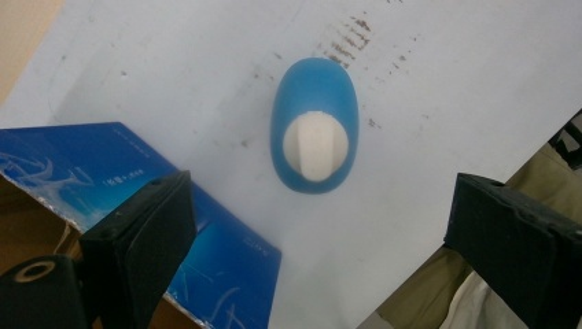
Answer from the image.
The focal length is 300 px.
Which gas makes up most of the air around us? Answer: Nitrogen
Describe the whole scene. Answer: A smooth blue oval object with a round white part rests on a pale surface marked with brown scuffs. An open blue cardboard box is at the lower left, and khaki and white fabric shows at the lower right. Black gripper fingers reach in from both sides.
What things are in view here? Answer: There is a blue oval object with a round white part, a blue printed cardboard box, a pale scuffed surface, some khaki and white fabric, and two black gripper fingers.
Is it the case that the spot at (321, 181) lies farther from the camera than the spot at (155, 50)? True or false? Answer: false
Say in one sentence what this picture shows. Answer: A gripper is held over a pale, scuffed surface with a blue and white oval object on it and an open blue cardboard box nearby.
